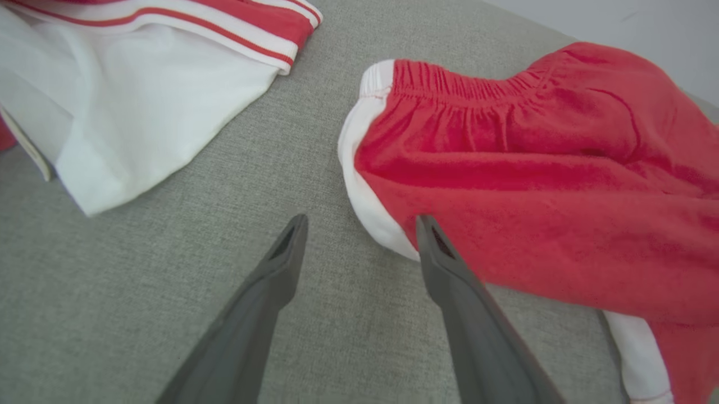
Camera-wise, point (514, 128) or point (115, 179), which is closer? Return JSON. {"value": "point (115, 179)"}
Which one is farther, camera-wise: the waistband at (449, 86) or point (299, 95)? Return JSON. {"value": "point (299, 95)"}
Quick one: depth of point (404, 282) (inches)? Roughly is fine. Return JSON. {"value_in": 5}
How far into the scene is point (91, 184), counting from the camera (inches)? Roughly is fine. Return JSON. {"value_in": 4}
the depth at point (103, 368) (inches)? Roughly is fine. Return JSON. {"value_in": 4}
